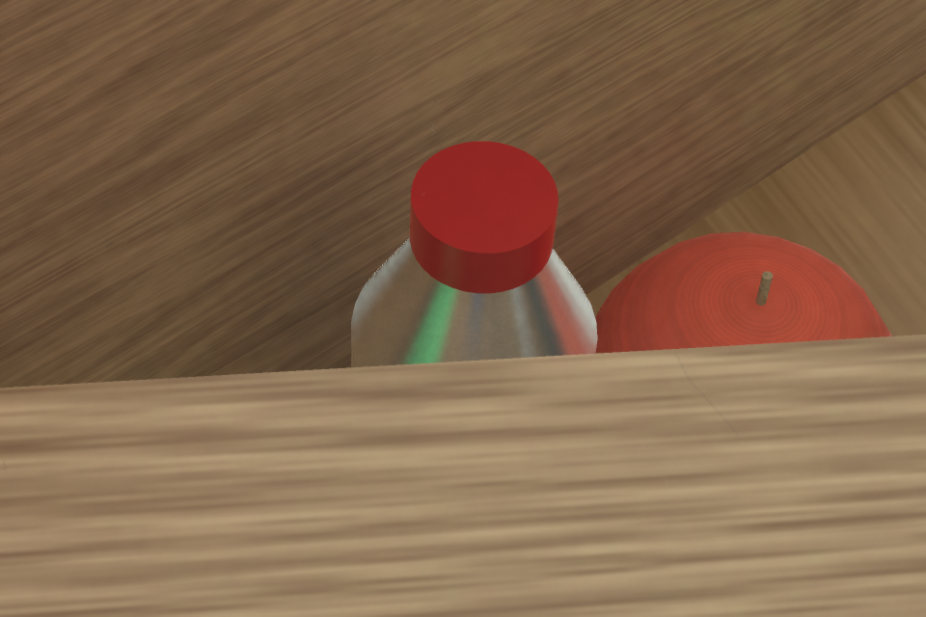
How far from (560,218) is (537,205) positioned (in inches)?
5.26

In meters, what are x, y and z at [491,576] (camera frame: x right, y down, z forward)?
(0.003, 0.028, 0.212)

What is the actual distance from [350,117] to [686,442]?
23.2cm

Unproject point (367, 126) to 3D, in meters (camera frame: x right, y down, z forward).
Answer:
(-0.021, -0.041, 0.450)

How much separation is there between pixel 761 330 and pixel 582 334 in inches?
2.56

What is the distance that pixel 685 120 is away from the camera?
21.72 inches

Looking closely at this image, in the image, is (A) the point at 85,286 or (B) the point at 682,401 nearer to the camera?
(B) the point at 682,401

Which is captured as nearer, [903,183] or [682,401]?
[682,401]

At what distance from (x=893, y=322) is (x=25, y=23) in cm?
30.7

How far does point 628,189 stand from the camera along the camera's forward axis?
55.6cm

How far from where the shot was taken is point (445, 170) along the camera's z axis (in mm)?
413

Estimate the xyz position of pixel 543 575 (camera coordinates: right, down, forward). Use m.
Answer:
(0.008, 0.028, 0.213)

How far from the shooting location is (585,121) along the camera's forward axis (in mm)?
515

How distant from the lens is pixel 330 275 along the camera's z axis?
18.93 inches

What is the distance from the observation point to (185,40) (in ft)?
1.274

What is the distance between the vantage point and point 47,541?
0.213 metres

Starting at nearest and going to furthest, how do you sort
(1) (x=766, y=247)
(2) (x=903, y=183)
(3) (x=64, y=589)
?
(3) (x=64, y=589)
(1) (x=766, y=247)
(2) (x=903, y=183)

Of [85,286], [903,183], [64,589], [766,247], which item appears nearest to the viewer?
[64,589]

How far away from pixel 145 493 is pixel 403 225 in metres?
0.275

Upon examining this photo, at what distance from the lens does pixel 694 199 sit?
1.931 ft

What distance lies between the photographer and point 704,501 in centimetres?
21.9

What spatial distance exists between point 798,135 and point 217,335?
22.1cm

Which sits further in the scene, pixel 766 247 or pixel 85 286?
pixel 766 247
